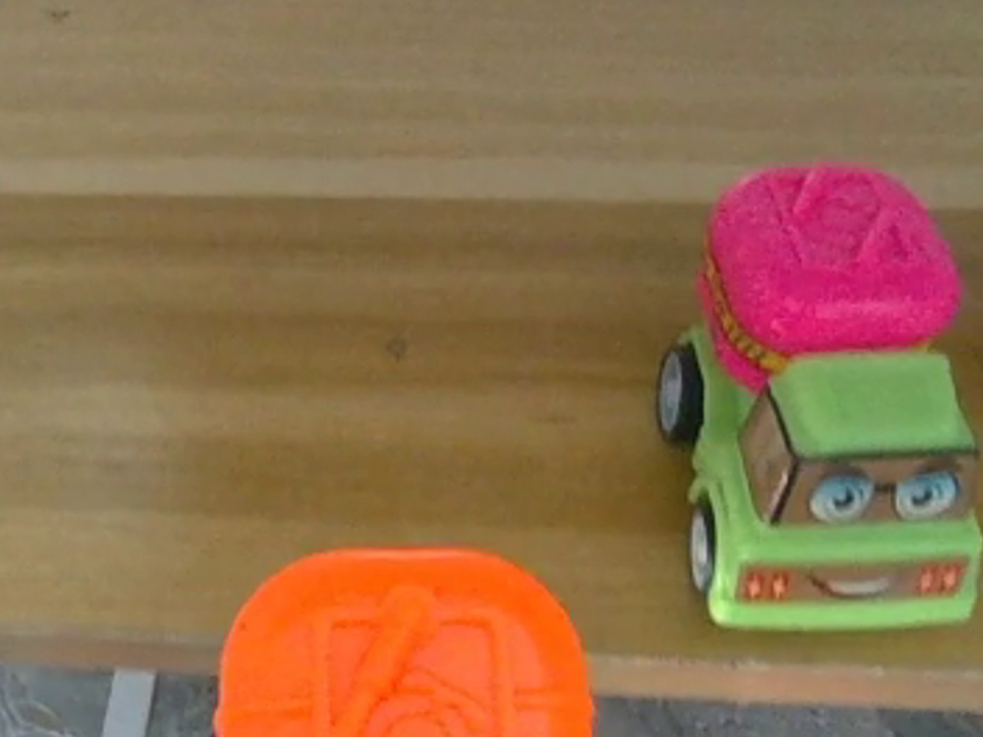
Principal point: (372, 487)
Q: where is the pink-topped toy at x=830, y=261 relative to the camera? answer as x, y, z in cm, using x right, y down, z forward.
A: (5.1, -2.5, 12.1)
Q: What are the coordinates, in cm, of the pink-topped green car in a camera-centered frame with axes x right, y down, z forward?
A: (4.7, -0.9, 11.5)
